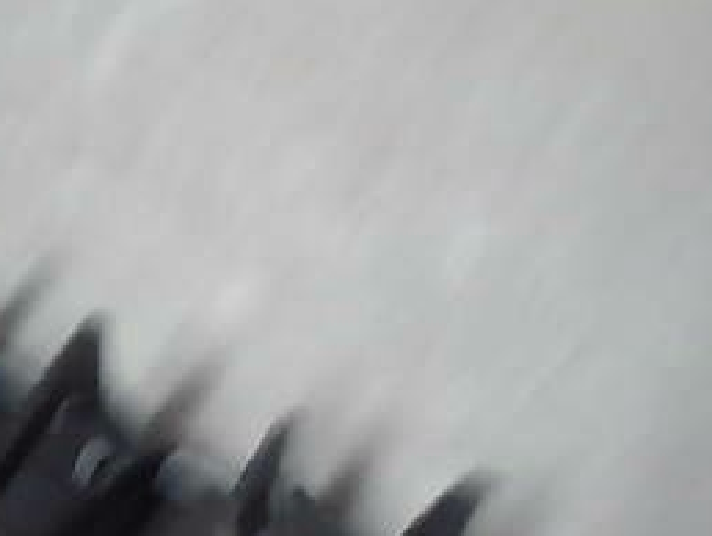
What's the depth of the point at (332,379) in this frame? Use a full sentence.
The estimated depth of the point at (332,379) from the camera is 0.416m.

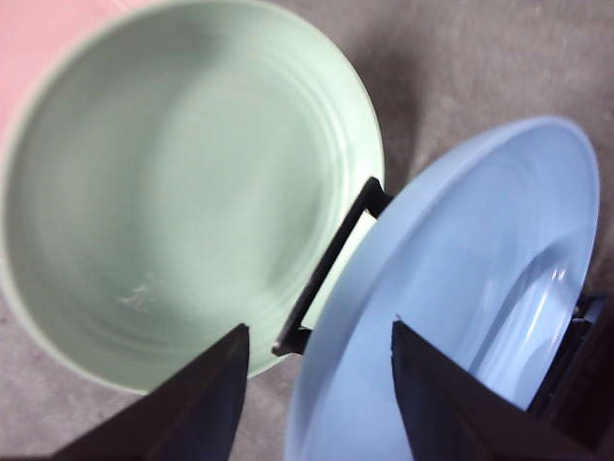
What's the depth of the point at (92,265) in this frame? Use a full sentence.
The estimated depth of the point at (92,265) from the camera is 0.206m.

